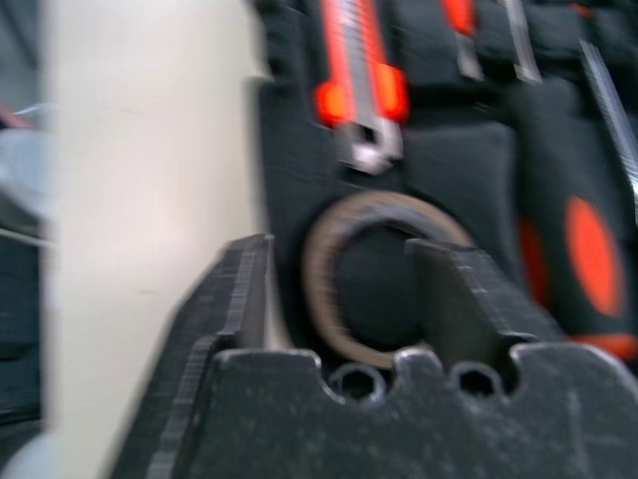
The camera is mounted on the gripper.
Which is further off, pixel (514, 255) or pixel (492, 296)?
1) pixel (514, 255) 2) pixel (492, 296)
1
In the actual world, pixel (492, 296) is how far from pixel (426, 255)?
1) 4 centimetres 2) 2 centimetres
1
Range to pixel (555, 81)?
1) 14 centimetres 2) 26 centimetres 3) 49 centimetres
1
